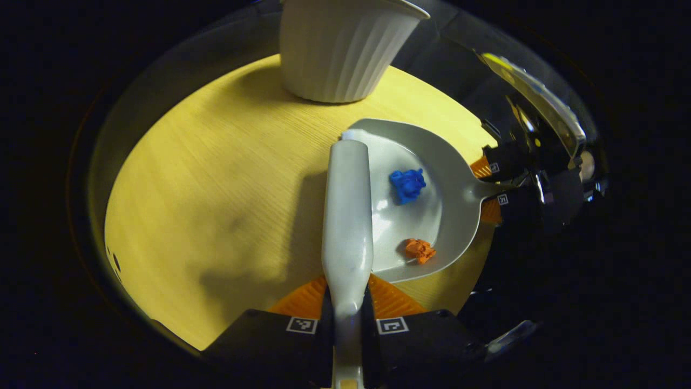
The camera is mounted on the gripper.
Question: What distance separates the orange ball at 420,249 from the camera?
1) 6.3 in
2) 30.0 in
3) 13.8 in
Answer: 1) 6.3 in

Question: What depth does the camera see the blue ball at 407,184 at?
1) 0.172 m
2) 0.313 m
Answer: 1) 0.172 m

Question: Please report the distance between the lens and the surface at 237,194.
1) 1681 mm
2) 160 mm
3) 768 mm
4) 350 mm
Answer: 2) 160 mm

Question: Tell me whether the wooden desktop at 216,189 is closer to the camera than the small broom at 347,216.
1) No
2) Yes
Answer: 1) No

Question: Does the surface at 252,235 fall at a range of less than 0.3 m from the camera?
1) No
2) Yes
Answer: 2) Yes

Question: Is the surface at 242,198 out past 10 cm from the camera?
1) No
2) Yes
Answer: 2) Yes

